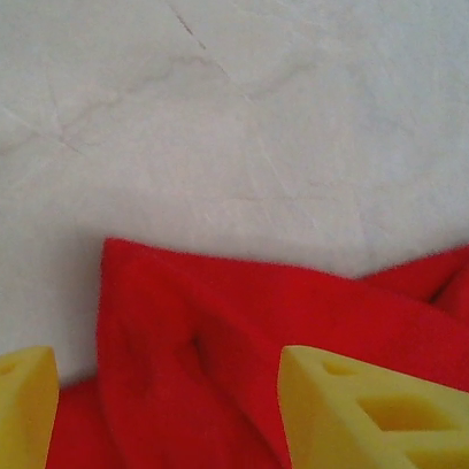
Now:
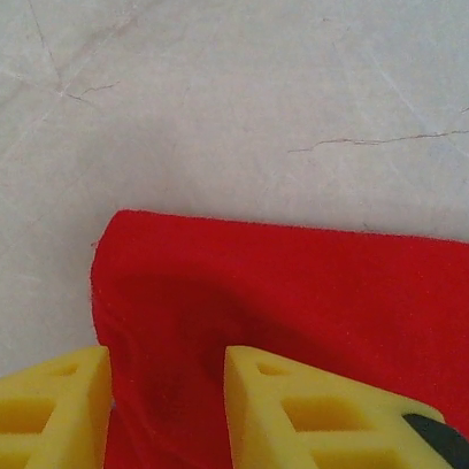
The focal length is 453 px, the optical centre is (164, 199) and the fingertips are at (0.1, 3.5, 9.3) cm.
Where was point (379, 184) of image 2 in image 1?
[259, 226]
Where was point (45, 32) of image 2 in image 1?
[56, 98]
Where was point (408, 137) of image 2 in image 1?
[277, 198]
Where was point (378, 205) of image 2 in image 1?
[257, 240]
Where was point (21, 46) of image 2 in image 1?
[37, 105]
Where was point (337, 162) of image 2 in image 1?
[236, 211]
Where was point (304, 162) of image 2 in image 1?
[217, 209]
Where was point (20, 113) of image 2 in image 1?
[30, 155]
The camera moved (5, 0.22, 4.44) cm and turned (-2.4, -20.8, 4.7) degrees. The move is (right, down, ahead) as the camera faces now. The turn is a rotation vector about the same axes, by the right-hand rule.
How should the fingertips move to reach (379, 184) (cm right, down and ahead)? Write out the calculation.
Same point in image 1: (259, 226)
Lens distortion: small
With the camera's turn undone = (259, 226) rotated by (2.4, 20.8, -4.7) degrees = (455, 193)
Disparity in x = 455 - 379 = 76 px
Pixels from centre = 455 - 164 = 291 px
Depth = (focal length * move right - pixels from centre * move ahead) / disparity = (453 * 5 - 291 * 4.44) / 76 = (2265 - 1292.04) / 76 = 972.96 / 76 = 12.8 cm
Right of the camera = (x - centre x) * depth / focal length = (379 - 164) * 12.8 / 453 = 6.1 cm
Down from the camera = (y - centre y) * depth / focal length = (184 - 199) * 12.8 / 453 = -0.4 cm
Offset = (right, down, depth) - fingertips = (6.1, -0.4, 12.8) - (0.1, 3.5, 9.3) = (6.0, -3.9, 3.5) cm
Is that point where the fingertips would close? no
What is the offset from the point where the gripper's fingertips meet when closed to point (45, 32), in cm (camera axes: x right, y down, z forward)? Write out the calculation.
Same point in image 1: (56, 98)
Lens distortion: small
With the camera's turn undone = (56, 98) rotated by (2.4, 20.8, -4.7) degrees = (214, 83)
Disparity in x = 214 - 45 = 169 px
Pixels from centre = 214 - 164 = 50 px
Depth = (focal length * move right - pixels from centre * move ahead) / disparity = (453 * 5 - 50 * 4.44) / 169 = (2265 - 222) / 169 = 2043 / 169 = 12.1 cm
Right of the camera = (x - centre x) * depth / focal length = (45 - 164) * 12.1 / 453 = -3.2 cm
Down from the camera = (y - centre y) * depth / focal length = (32 - 199) * 12.1 / 453 = -4.5 cm
Offset = (right, down, depth) - fingertips = (-3.2, -4.5, 12.1) - (0.1, 3.5, 9.3) = (-3.3, -8.0, 2.8) cm
Is that point where the fingertips would close? no
